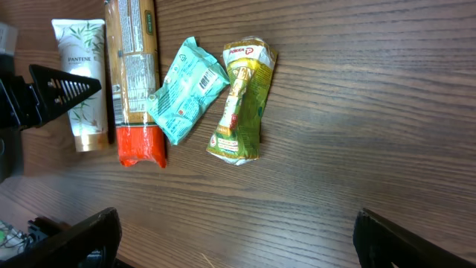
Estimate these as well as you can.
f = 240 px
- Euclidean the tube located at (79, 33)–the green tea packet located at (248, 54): 285 millimetres
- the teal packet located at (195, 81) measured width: 70 millimetres
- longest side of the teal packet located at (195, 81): 113 millimetres
